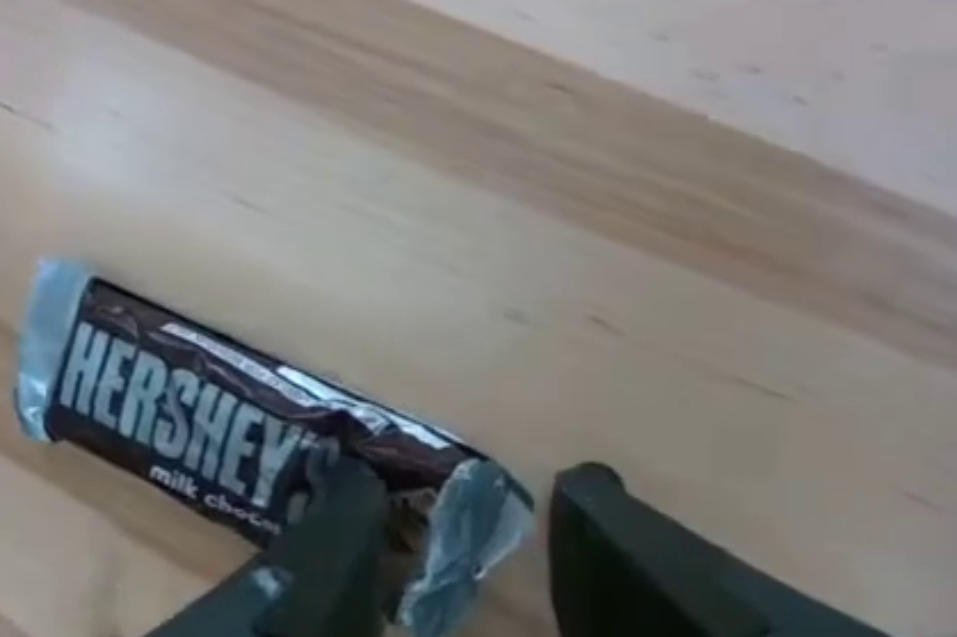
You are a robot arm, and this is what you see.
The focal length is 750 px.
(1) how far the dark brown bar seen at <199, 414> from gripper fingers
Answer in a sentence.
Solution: The dark brown bar seen at <199, 414> is 4.2 centimeters away.
